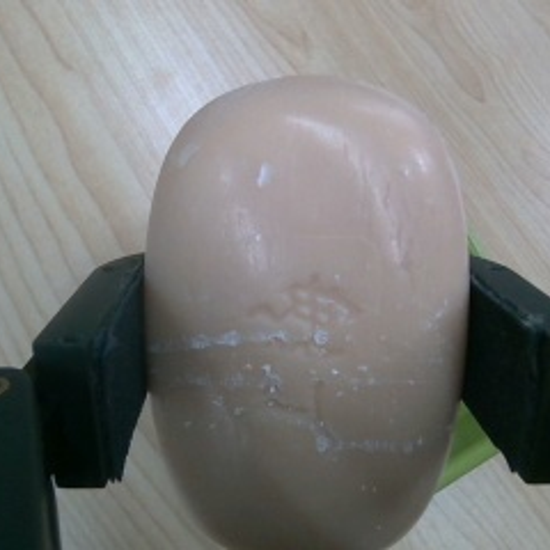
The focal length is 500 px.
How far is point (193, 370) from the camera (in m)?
0.085
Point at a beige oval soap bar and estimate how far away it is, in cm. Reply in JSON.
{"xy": [308, 276], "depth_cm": 7.9}
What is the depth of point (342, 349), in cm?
8.0
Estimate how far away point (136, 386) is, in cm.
8.6
